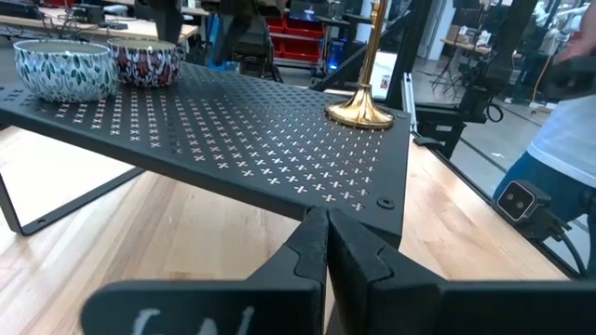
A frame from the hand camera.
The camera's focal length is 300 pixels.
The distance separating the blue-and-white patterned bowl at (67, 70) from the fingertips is 8.6 in.
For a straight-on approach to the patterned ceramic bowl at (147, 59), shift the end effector 5.6 in to the left and 2.3 in up.
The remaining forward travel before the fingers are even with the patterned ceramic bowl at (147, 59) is 6.9 in.
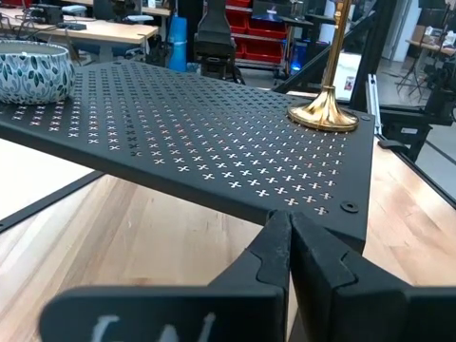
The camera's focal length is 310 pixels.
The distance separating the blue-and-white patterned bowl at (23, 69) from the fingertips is 8.6 in.
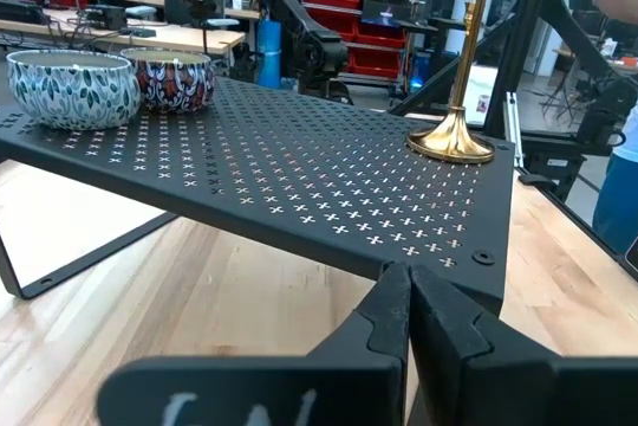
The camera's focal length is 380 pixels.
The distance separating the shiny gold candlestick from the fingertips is 6.5 in.
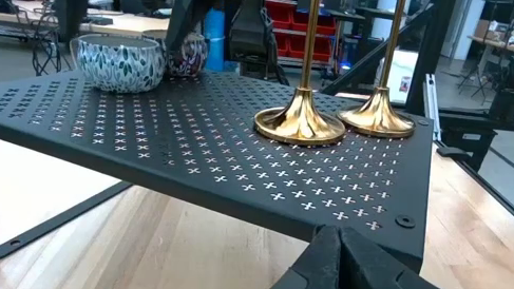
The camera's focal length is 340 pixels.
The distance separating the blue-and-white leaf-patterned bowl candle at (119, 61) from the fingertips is 9.4 in.
